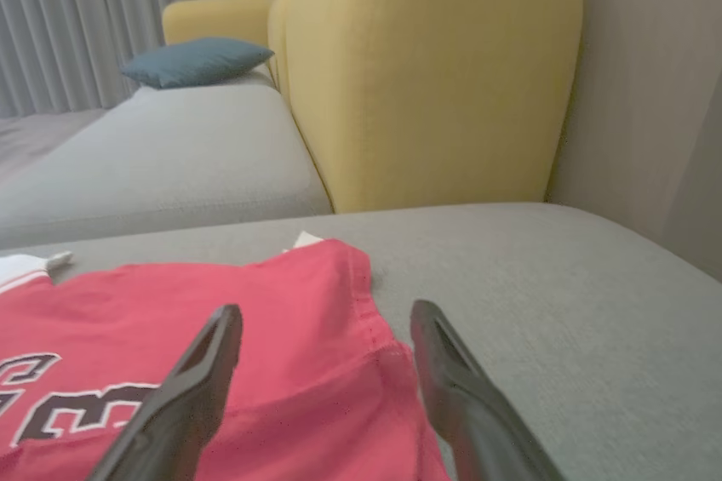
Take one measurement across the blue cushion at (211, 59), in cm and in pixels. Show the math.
Real span ≈ 55.3 cm
Edge pixels: (129, 78), (265, 48)
Apparent span = sqrt((265 - 129)^2 + (78 - 48)^2) = 139 px
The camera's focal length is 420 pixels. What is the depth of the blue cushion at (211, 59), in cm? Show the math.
Distance = focal length * real span / apparent span = 420 * 55.3 / 139 = 167.1 cm
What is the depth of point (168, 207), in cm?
61.1
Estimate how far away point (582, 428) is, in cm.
21.6
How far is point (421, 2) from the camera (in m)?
0.467
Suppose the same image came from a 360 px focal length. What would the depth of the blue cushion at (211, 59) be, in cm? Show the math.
Distance = focal length * real span / apparent span = 360 * 55.3 / 139 = 143.2 cm
